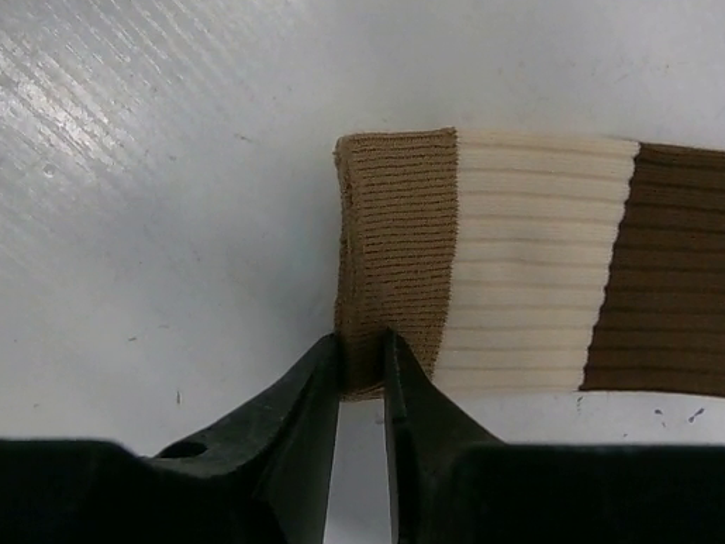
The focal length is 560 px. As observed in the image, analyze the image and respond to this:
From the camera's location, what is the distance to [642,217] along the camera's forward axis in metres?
0.150

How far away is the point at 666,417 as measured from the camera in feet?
0.589

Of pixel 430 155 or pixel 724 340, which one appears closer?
pixel 430 155

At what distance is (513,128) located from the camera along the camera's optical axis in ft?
0.463

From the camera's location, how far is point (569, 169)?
14.4cm

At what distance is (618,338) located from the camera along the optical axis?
0.522ft

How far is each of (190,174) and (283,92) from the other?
0.029 m

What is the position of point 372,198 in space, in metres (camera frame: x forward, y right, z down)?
(0.135, 0.002, -0.018)

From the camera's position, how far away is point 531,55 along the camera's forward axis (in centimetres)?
13.6

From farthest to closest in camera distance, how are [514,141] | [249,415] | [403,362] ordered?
[514,141], [403,362], [249,415]

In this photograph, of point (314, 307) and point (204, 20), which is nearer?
point (204, 20)

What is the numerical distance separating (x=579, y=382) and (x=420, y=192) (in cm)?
7.7

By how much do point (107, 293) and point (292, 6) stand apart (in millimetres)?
81

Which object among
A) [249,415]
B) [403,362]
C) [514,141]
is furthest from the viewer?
[514,141]

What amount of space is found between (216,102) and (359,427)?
3.78 inches

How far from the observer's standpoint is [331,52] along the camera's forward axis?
0.129 m

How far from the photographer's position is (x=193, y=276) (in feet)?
0.456

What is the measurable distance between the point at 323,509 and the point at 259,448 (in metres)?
0.072

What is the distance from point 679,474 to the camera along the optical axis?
0.032 m

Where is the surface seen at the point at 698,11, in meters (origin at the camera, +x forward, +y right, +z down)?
(0.140, 0.087, -0.067)

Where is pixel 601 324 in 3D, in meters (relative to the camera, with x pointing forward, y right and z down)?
(0.157, 0.069, 0.015)

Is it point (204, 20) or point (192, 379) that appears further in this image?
point (192, 379)

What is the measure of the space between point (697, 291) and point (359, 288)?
0.100 metres
